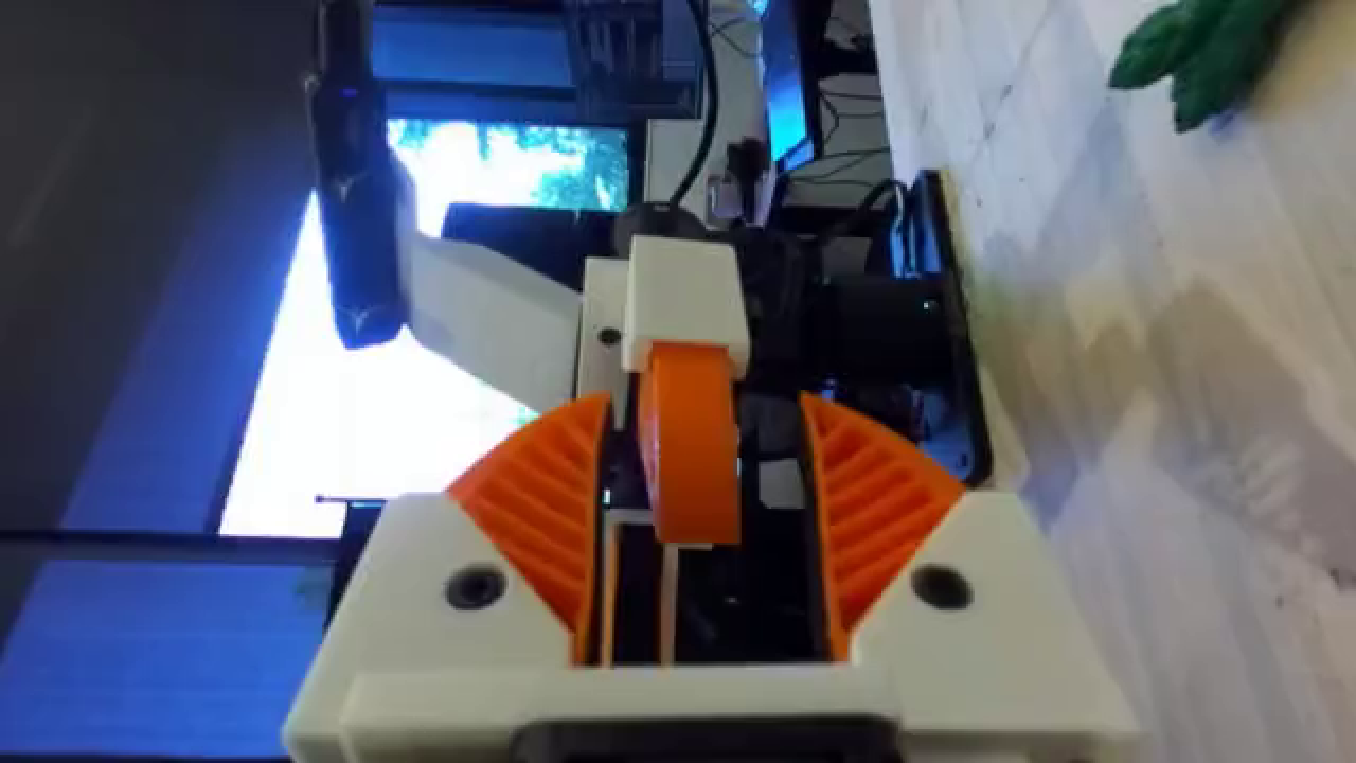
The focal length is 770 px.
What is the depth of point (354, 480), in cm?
239.4
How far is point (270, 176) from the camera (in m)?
2.649
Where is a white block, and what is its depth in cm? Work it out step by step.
Pixel: (685, 295)
Opposite edges: (627, 303), (744, 310)
Apparent size = sqrt((744 - 627)**2 + (310 - 303)**2) = 117 px
Physical size ~ 3.2 cm
Depth = focal length * physical size / apparent size = 770 * 3.2 / 117 = 21.1 cm
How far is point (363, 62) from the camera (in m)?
0.279
